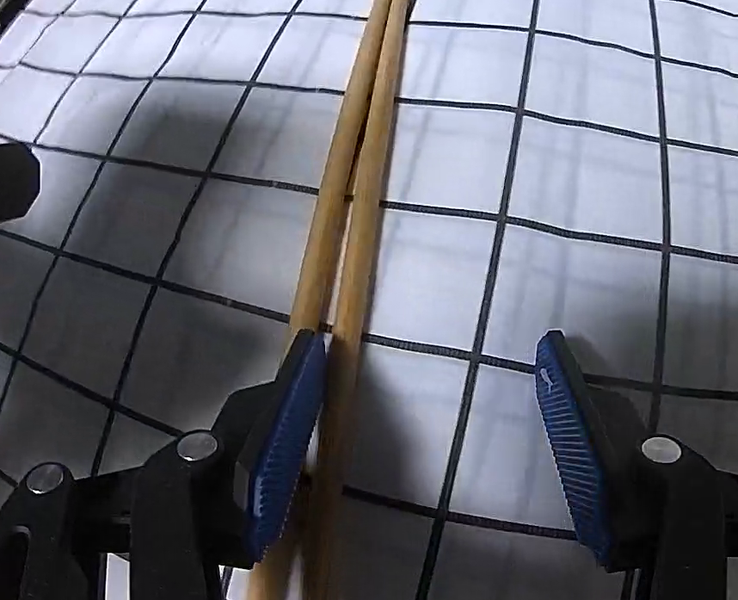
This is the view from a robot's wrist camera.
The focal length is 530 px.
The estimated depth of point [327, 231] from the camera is 14.6 centimetres.
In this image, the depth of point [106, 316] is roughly 15.1 centimetres.
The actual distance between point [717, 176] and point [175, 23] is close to 22.1 centimetres.
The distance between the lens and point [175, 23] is 19.9 centimetres.
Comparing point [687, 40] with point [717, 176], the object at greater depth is point [687, 40].
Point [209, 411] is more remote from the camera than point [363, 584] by 2.2 centimetres.
